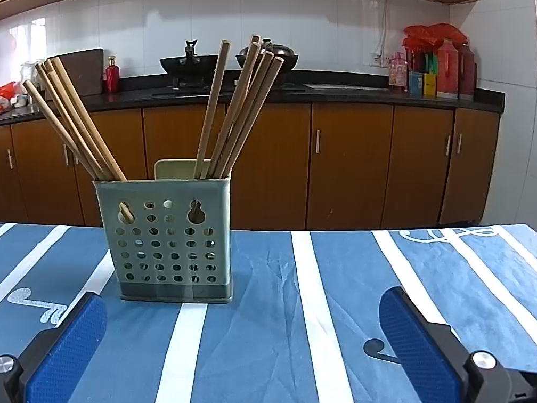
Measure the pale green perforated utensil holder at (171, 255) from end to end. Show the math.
True size: about 15.8 cm
Edge pixels: (161, 160), (165, 301)
Size in the image = sqrt((165 - 161)^2 + (301 - 160)^2) = 141 px
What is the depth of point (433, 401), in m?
0.066
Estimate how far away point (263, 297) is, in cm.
36.2
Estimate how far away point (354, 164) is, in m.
1.539
